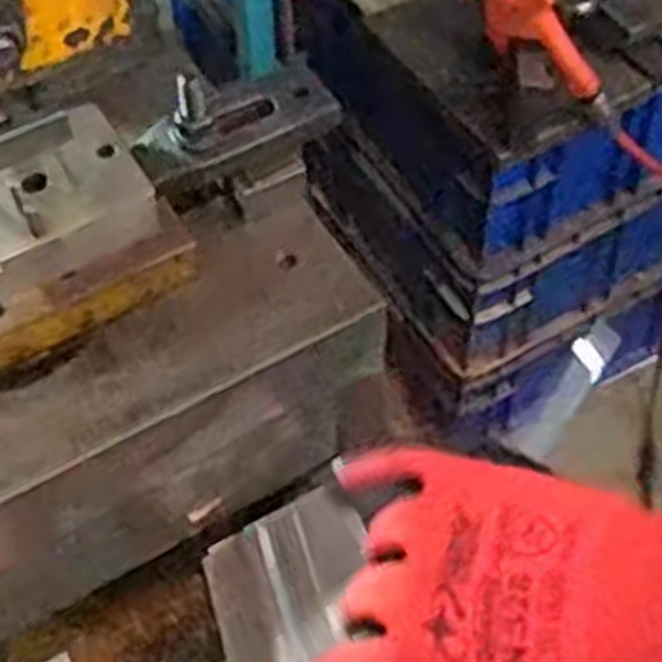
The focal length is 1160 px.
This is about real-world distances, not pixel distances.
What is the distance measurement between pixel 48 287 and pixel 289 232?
5.15 inches

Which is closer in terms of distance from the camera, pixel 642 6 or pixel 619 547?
pixel 619 547

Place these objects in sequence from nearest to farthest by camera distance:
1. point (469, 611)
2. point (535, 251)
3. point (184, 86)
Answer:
point (469, 611), point (184, 86), point (535, 251)

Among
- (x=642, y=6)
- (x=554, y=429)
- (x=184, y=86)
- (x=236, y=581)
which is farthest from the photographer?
(x=554, y=429)

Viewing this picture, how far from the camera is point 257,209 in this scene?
0.63 m

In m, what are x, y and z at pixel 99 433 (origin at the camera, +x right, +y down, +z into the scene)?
(-0.112, 0.049, 0.572)

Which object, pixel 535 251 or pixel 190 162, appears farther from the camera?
pixel 535 251

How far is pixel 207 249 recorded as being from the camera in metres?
0.62

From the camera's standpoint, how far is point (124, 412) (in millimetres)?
576

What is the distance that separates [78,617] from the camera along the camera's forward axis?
1158 millimetres

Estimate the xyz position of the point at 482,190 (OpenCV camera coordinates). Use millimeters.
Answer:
(127, -117, 964)

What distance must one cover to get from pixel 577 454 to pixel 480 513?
930mm

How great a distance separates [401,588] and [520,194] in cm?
66.3

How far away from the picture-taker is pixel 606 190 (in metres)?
1.06

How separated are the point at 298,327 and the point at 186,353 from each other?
0.06 m

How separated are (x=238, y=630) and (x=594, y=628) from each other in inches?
13.51

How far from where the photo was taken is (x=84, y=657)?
1128mm

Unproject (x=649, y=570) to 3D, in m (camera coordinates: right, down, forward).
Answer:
(0.092, 0.068, 0.344)

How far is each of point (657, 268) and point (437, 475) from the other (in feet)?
2.92

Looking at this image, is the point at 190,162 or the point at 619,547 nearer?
the point at 619,547

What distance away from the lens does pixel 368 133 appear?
111.6 cm

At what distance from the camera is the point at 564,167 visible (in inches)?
39.14

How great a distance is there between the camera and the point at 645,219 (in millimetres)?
1123
